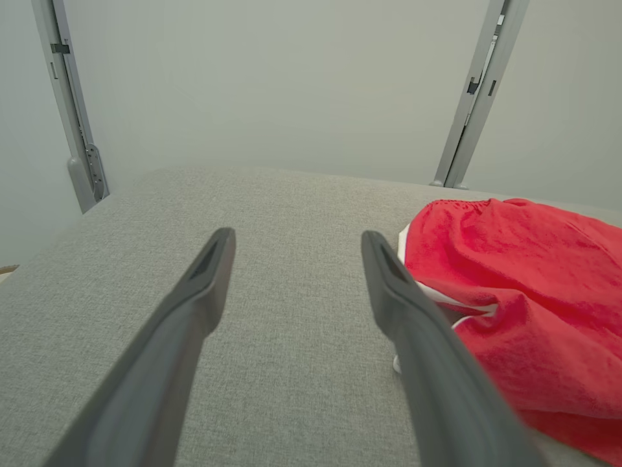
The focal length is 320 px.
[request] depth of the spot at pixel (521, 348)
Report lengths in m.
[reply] 0.181 m
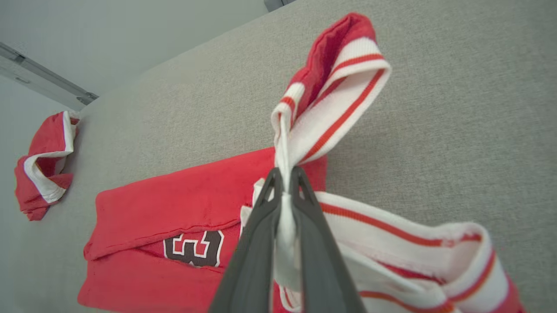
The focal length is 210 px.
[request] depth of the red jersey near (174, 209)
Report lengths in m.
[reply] 0.248 m
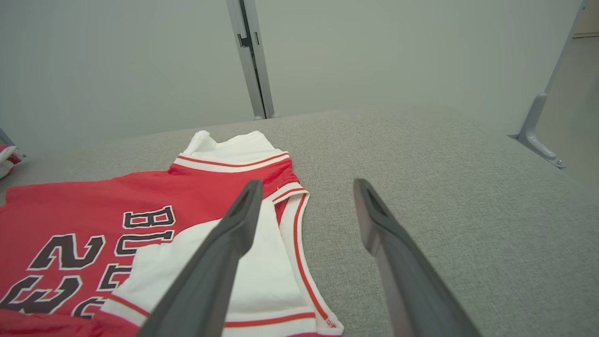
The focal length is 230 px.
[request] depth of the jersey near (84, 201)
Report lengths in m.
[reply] 0.296 m
